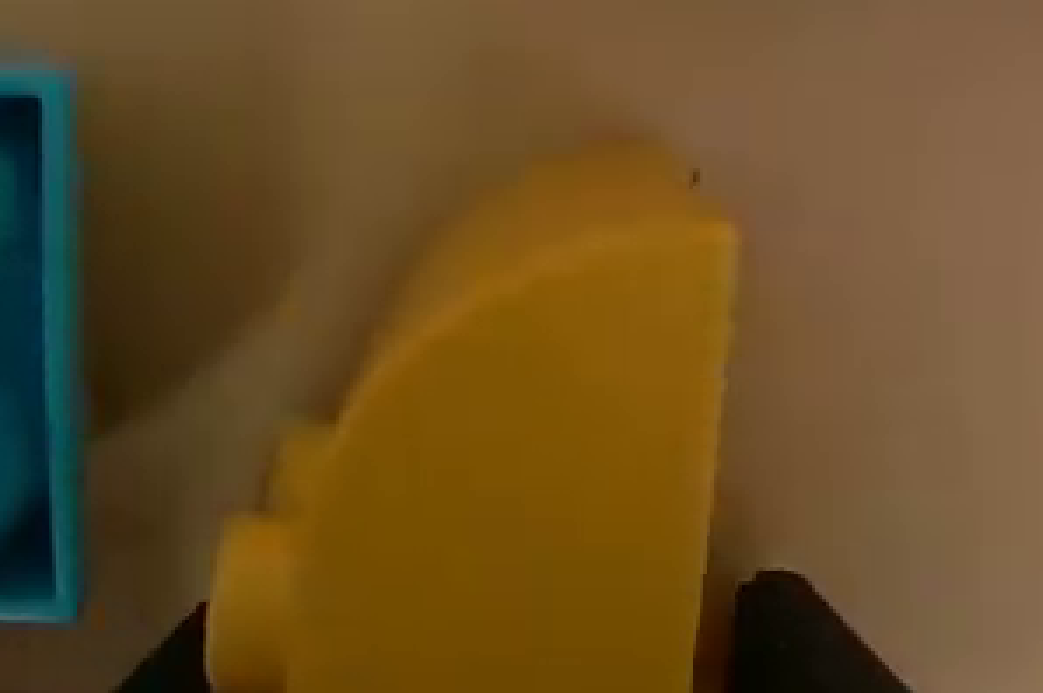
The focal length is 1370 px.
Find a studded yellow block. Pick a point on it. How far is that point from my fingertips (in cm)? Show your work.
Where the fingertips would meet: pixel (506, 663), depth ≈ 9.5 cm
Studded yellow block: pixel (456, 610), depth ≈ 6.9 cm
Forward = object depth - fingertip depth = 6.9 - 9.5 = -2.6 cm
Right of the fingertips ≈ -0.3 cm
Down from the fingertips ≈ -1.2 cm
Total distance = sqrt(forward^2 + right^2 + down^2) = sqrt((-2.6)^2 + (-0.3)^2 + (-1.2)^2) = 2.9 cm
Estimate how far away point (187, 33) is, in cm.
9.5
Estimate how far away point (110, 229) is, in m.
0.10
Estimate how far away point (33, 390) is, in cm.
8.3
